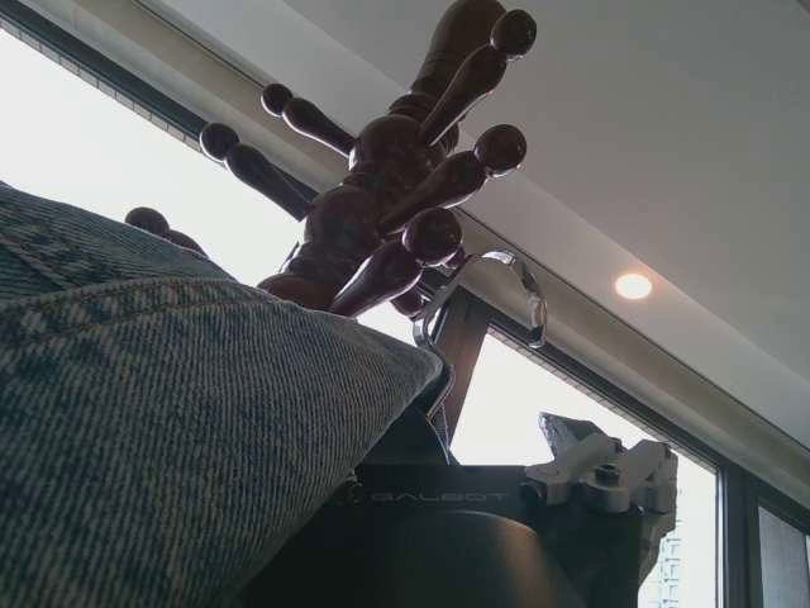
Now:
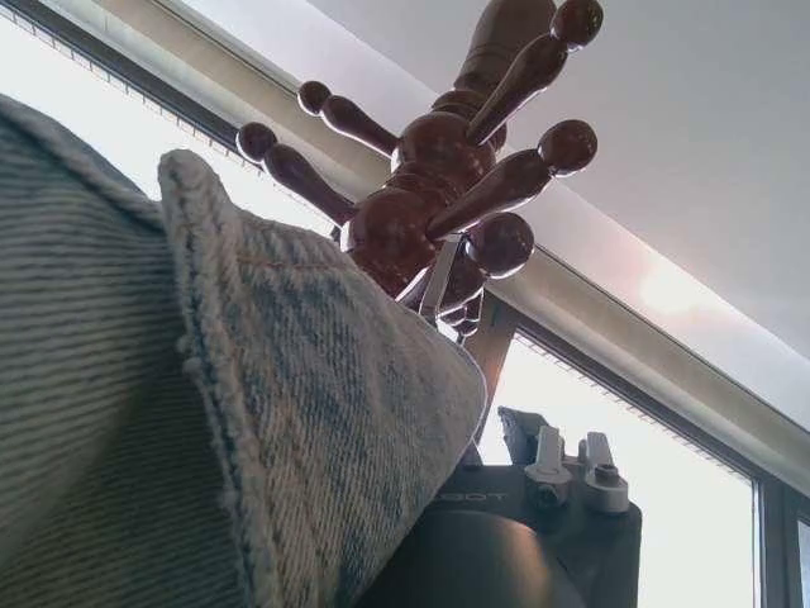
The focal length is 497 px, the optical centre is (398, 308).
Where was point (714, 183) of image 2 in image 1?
[676, 182]
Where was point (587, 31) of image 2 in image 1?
[524, 42]
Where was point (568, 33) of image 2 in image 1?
[507, 44]
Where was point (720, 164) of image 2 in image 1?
[681, 163]
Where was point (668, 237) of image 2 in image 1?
[635, 234]
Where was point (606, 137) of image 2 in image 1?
[574, 136]
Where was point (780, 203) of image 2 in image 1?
[737, 202]
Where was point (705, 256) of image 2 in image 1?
[669, 253]
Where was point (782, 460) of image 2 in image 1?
[744, 449]
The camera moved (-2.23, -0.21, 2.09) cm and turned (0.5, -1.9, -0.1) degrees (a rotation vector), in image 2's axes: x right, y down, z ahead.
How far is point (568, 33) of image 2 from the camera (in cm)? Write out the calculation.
Same point in image 1: (507, 44)
Lens distortion: small
Corrected for the turn = (507, 44) rotated by (-0.5, 1.9, 0.1) degrees = (524, 48)
Parallax in x = 524 - 568 = -44 px
Pixels from centre = 524 - 398 = 126 px
Depth = (focal length * move right - pixels from centre * move ahead) / parallax = (497 * (-2.23) - 126 * 2.09) / (-44) = (-1108.31 - 263.34) / (-44) = -1371.65 / (-44) = 31.2 cm
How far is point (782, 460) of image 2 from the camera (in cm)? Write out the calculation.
Same point in image 1: (744, 449)
Lens distortion: small
Corrected for the turn = (744, 449) rotated by (-0.5, 1.9, 0.1) degrees = (770, 458)
Parallax in x = 770 - 782 = -12 px
Pixels from centre = 770 - 398 = 372 px
Depth = (focal length * move right - pixels from centre * move ahead) / parallax = (497 * (-2.23) - 372 * 2.09) / (-12) = (-1108.31 - 777.48) / (-12) = -1885.79 / (-12) = 157.1 cm
